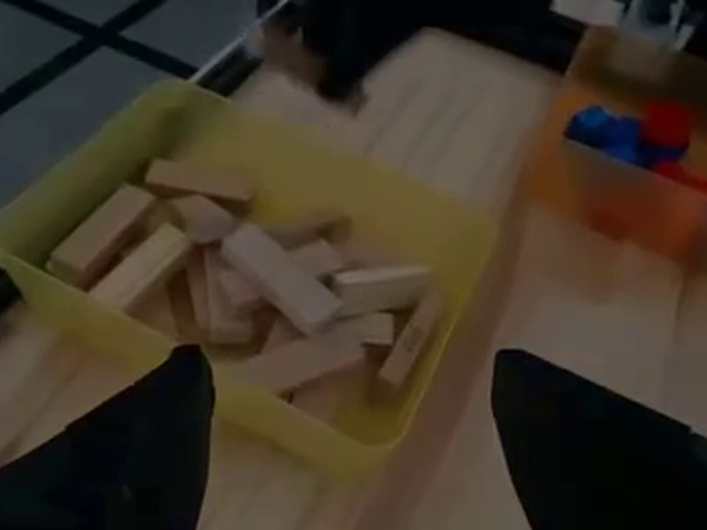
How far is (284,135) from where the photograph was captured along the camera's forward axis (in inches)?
17.70

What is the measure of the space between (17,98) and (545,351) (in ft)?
5.809

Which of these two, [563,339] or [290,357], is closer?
[290,357]

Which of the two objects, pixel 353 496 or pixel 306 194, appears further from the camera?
pixel 306 194

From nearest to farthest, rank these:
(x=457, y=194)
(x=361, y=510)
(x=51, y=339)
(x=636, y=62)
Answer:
1. (x=361, y=510)
2. (x=51, y=339)
3. (x=457, y=194)
4. (x=636, y=62)

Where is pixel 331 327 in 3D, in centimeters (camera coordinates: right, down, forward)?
(-1.4, 3.6, 37.8)

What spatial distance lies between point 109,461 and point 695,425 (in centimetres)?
44.4

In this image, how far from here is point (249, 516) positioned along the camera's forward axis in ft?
1.128

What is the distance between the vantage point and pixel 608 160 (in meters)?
0.485

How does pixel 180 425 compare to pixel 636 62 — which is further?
pixel 636 62

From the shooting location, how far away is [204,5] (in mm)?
2196

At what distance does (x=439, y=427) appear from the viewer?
0.398 meters

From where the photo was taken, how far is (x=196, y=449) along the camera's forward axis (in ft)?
0.299

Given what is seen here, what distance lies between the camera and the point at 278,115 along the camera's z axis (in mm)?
556

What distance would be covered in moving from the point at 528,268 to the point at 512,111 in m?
0.187

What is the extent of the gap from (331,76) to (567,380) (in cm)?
27.4

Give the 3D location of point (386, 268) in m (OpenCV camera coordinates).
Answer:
(0.020, 0.002, 0.431)

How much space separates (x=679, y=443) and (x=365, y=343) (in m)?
0.334

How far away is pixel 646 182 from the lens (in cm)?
48.4

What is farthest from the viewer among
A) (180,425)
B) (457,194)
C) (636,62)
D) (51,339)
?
(636,62)

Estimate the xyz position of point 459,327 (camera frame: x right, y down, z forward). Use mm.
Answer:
(70, 42, 448)

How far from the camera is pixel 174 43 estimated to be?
203.3 centimetres

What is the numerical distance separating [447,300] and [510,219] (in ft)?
0.422
